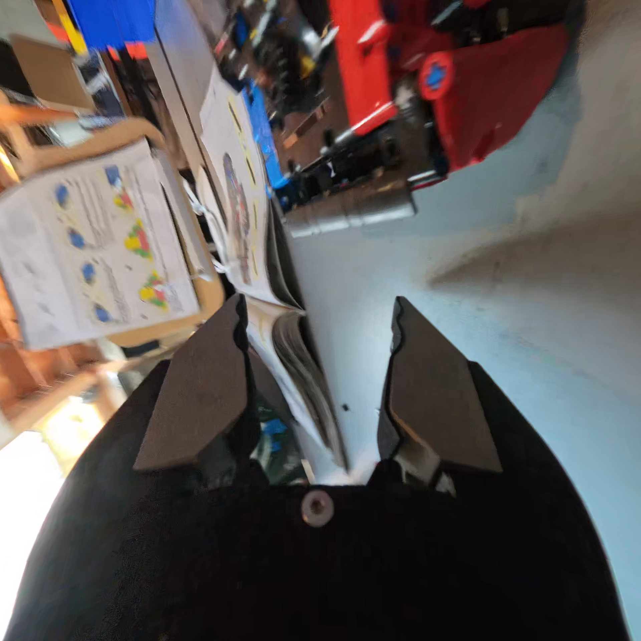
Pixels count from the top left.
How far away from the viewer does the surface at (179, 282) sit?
0.455 m
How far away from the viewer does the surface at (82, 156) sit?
0.437 m
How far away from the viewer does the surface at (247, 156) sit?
0.286 m
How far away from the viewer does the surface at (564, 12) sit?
0.067 m
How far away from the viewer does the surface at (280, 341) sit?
0.298 m
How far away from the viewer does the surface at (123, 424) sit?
0.069 m
